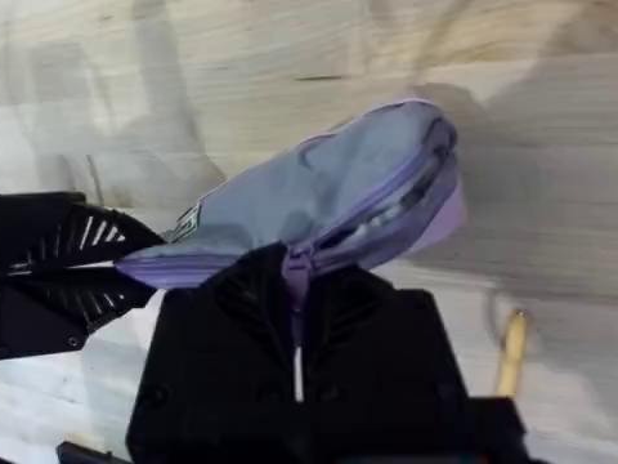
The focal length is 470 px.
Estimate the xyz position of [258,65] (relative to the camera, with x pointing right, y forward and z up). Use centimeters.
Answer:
(-3.4, 30.7, 11.0)

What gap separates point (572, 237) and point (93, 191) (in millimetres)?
363

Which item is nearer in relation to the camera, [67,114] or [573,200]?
[573,200]

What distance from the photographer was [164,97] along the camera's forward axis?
0.344m

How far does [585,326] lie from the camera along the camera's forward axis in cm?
28.1

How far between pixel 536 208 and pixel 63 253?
264mm

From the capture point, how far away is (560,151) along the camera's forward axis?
257 millimetres

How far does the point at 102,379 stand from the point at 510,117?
44.9cm

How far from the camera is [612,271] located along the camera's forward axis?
266 millimetres

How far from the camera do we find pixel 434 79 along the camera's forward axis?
0.269m

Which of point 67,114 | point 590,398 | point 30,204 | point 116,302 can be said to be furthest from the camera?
point 67,114

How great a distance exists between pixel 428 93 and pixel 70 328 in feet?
0.785

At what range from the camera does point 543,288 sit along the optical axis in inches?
11.15

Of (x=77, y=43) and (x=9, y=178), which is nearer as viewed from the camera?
(x=77, y=43)

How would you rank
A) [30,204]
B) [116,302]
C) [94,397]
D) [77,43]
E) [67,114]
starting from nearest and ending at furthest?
[30,204], [116,302], [77,43], [67,114], [94,397]

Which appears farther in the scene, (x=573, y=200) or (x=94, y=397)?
(x=94, y=397)

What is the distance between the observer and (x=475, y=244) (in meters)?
0.290

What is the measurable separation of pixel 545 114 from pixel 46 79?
1.224 feet

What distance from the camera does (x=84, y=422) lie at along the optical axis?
1.712 feet

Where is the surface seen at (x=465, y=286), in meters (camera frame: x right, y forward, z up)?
(0.099, 0.301, -0.035)

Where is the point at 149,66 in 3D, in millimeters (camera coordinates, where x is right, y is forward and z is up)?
(-117, 341, 122)

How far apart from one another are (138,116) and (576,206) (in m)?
0.304

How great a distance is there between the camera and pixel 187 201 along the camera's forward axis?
0.366 m
